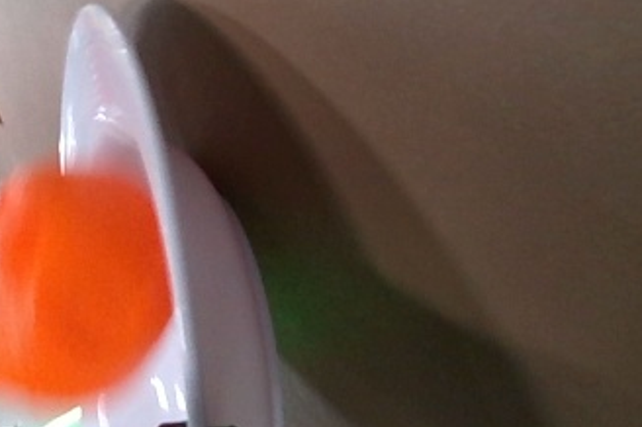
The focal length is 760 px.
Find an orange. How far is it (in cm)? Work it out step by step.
Pixel: (63, 306)
Endpoints: (48, 397), (82, 172)
Span in pixels = √((82 - 48)² + (397 - 172)²) = 228 px
True span ≈ 5.9 cm
Distance = focal length × true span / span in pixels = 760 × 5.9 / 228 = 19.7 cm
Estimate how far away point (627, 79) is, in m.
0.088
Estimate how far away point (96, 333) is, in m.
0.190
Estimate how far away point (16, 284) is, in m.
0.190
